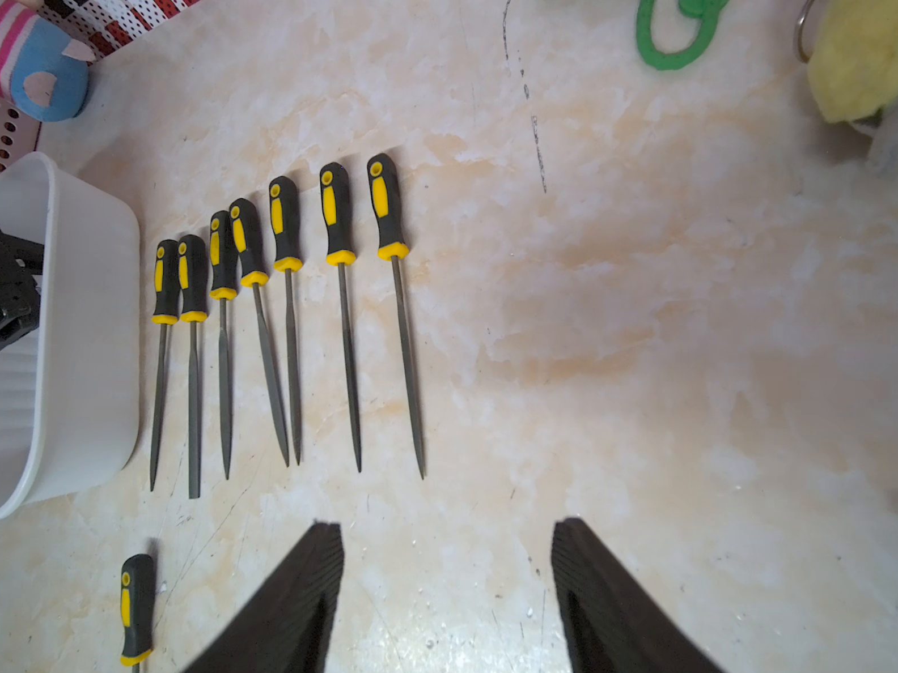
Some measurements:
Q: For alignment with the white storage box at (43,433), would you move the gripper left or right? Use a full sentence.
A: In this image, the white storage box at (43,433) sits on the gripper's left.
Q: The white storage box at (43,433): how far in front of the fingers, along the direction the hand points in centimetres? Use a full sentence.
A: Along the tool axis, the white storage box at (43,433) sits beyond the tool tip by 11.8 cm.
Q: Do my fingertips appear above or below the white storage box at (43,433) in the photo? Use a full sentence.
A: In the photo, the fingertips are below the white storage box at (43,433).
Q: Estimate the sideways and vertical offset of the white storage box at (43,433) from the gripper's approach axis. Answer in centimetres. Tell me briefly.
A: Move 24.5 cm to the left and 6.6 cm down.
